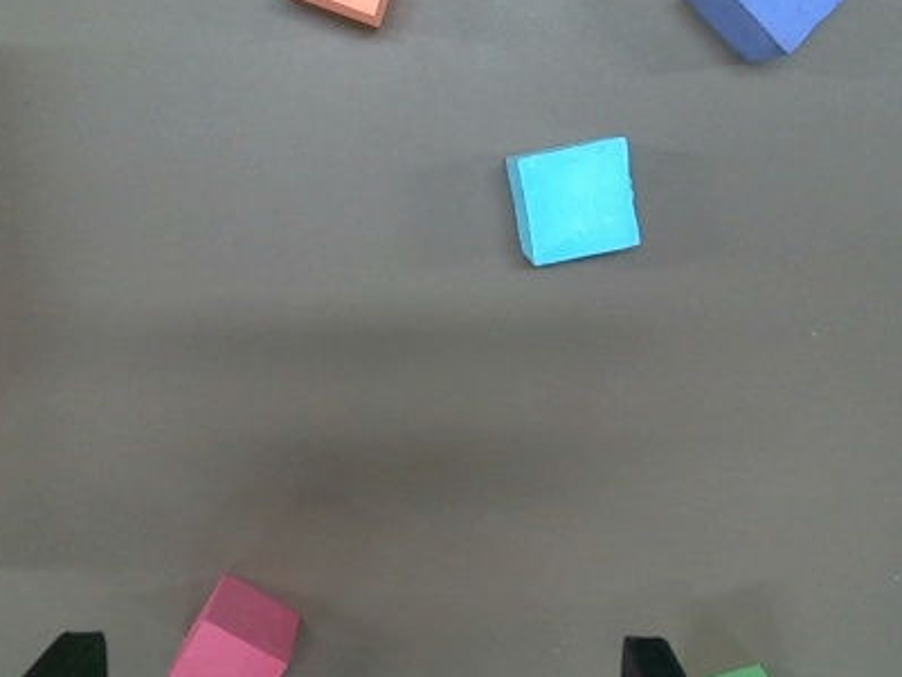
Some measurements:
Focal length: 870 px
> What would you say the width of the blue cube is?
Approximately 65 millimeters.
> How far away from the viewer does the blue cube sit?
Approximately 474 millimeters.
